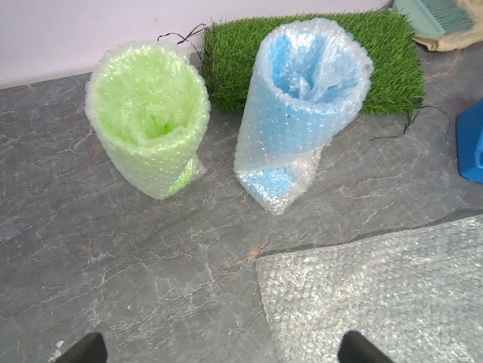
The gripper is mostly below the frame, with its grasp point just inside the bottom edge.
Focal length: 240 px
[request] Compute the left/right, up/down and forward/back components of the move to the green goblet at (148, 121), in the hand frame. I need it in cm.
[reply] To get to the green goblet at (148, 121): 6.3 cm left, 5.7 cm up and 16.6 cm forward.
